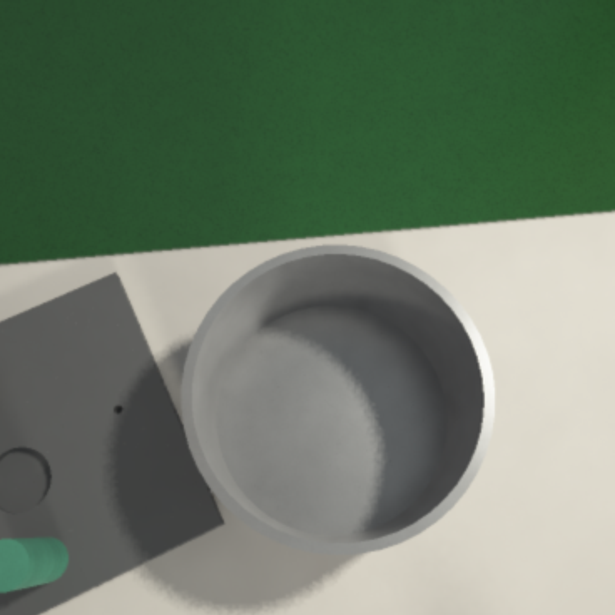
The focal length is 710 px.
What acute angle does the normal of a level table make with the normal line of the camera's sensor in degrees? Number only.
17
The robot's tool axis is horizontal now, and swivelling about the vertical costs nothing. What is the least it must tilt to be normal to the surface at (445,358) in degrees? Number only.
2
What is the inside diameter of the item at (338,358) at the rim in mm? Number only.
127
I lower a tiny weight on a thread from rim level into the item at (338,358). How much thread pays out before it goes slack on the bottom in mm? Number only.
72
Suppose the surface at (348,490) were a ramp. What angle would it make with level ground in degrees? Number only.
0
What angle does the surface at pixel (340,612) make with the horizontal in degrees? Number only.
0
